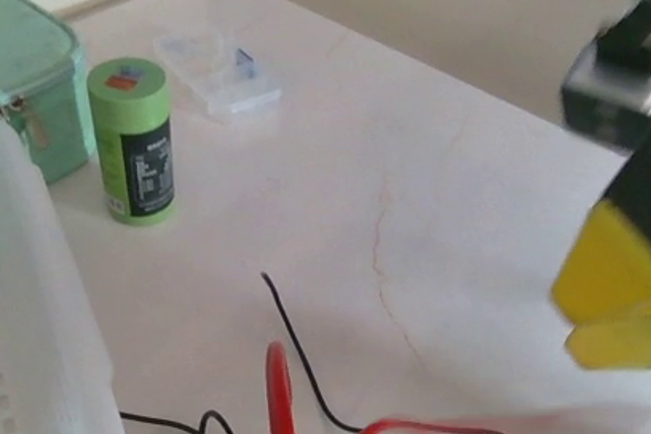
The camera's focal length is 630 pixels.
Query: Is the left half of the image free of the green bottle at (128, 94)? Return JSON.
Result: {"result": "no"}
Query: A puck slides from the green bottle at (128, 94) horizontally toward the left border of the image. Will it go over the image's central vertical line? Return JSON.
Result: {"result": "no"}
